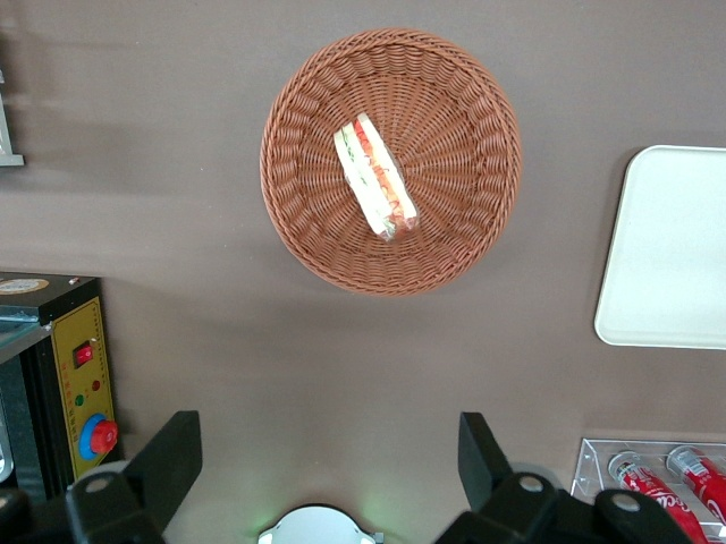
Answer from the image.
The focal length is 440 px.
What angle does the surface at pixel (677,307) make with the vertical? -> 90 degrees
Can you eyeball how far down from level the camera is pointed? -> 74 degrees
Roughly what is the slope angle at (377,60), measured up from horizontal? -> 65 degrees
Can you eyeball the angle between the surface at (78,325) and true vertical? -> 1 degree
